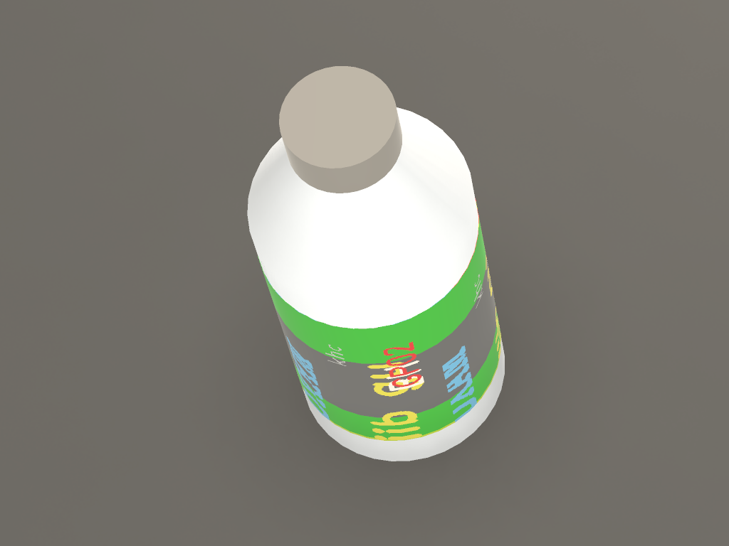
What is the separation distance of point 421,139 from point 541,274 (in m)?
0.125

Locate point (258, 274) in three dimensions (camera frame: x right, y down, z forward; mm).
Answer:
(-32, 1, 889)

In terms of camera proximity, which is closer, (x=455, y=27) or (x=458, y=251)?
(x=458, y=251)

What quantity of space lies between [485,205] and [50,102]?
0.476 ft

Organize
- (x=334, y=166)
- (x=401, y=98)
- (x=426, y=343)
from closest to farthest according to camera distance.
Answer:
(x=334, y=166)
(x=426, y=343)
(x=401, y=98)

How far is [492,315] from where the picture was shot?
0.826m

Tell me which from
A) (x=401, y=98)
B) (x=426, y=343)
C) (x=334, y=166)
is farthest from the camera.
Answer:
(x=401, y=98)

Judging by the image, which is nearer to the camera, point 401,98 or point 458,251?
point 458,251

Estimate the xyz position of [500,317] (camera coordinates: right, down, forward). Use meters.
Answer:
(0.041, 0.013, 0.872)

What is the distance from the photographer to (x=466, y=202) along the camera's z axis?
77.0 cm

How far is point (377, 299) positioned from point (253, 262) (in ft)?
0.439

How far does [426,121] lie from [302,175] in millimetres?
53

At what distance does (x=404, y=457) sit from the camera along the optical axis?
85.2 cm

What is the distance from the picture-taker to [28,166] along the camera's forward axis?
3.007ft

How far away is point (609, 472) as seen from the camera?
84.5 centimetres

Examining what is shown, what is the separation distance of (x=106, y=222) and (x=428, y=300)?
164mm

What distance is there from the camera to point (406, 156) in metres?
0.753

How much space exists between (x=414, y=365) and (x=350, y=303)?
4.4 centimetres

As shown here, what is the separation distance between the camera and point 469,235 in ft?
2.537

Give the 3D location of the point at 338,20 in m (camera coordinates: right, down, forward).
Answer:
(-0.008, -0.080, 0.927)

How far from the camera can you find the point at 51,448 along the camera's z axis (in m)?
0.870

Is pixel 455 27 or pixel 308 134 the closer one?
pixel 308 134

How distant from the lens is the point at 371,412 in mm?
825
